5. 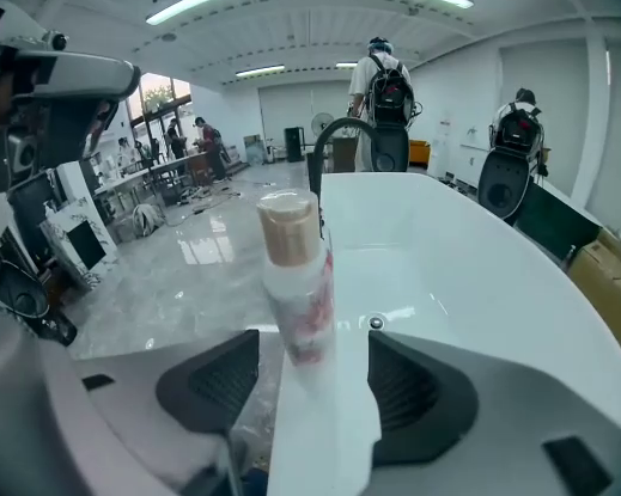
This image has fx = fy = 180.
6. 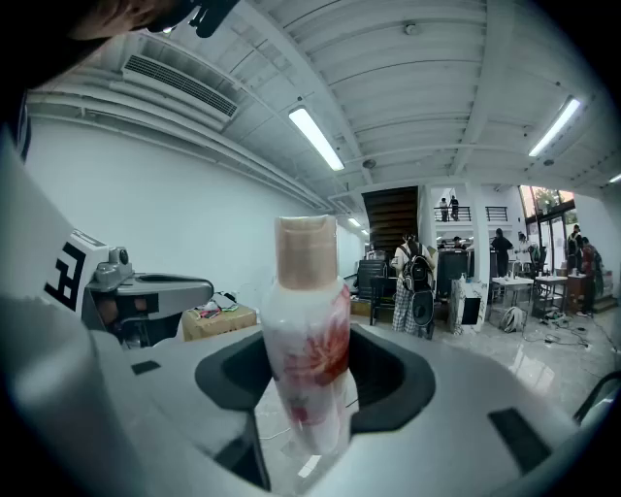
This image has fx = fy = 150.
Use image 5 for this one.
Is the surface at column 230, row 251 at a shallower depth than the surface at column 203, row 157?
yes
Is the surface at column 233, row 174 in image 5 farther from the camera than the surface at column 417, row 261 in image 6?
yes
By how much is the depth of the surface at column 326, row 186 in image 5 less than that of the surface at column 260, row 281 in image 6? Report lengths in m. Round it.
1.5 metres
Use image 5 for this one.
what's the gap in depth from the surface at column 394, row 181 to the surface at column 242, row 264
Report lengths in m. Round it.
0.3 metres
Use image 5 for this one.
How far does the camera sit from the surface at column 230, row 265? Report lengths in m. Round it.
1.3 metres
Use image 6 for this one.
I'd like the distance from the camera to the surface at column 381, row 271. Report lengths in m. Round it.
2.9 metres
